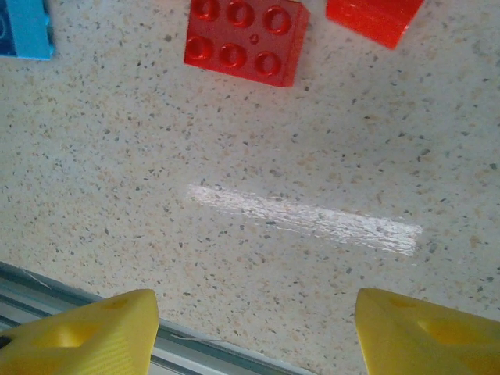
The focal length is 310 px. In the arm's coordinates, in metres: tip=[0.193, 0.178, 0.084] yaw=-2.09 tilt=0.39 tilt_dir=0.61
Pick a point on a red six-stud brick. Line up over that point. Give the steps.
Red six-stud brick: pixel (244, 39)
Where the gripper would land: (304, 216)
Offset right in the image ≈ -0.022 m
Offset up in the image ≈ 0.083 m
Image right, in the arm's axes = (cos(yaw), sin(yaw)) = (cos(-2.09), sin(-2.09)) = (-0.496, -0.868)
Image up, in the arm's axes = (-sin(yaw), cos(yaw)) = (0.868, -0.496)
Move = offset right * image right + offset up * image up = -0.022 * (-0.496, -0.868) + 0.083 * (0.868, -0.496) = (0.083, -0.022) m
Target = tip + move = (0.193, 0.178) + (0.083, -0.022) = (0.276, 0.156) m
Length of the move = sqrt(0.083^2 + (-0.022)^2) = 0.086 m
Already lined up (within 0.02 m)? 0.086 >= 0.02, so no
